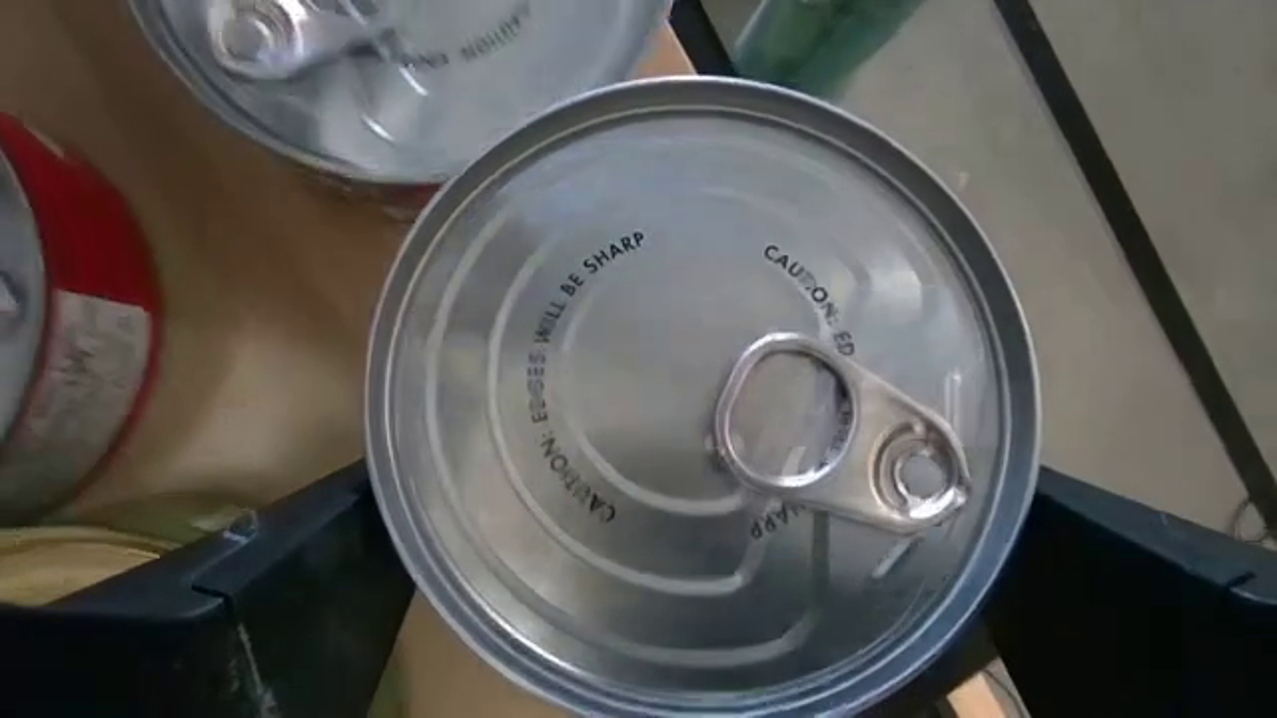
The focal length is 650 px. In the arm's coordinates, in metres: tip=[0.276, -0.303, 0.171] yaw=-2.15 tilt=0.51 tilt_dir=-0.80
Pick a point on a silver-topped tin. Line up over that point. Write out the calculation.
Silver-topped tin: at (699, 401)
Spot straight below the gripper: (700, 470)
Offset right in the image ≈ -0.007 m
Offset up in the image ≈ 0.009 m
Image right, in the arm's axes = (cos(yaw), sin(yaw)) = (cos(-2.15), sin(-2.15)) = (-0.547, -0.837)
Image up, in the arm's axes = (-sin(yaw), cos(yaw)) = (0.837, -0.547)
Move = offset right × image right + offset up × image up = -0.007 × (-0.547, -0.837) + 0.009 × (0.837, -0.547) = (0.011, 0.001) m
New position = tip + move = (0.276, -0.303) + (0.011, 0.001) = (0.287, -0.302) m
Length of the move = √(0.011² + 0.001²) = 0.011 m
Lined up before the move (within 0.02 m)? 0.011 < 0.02, so yes
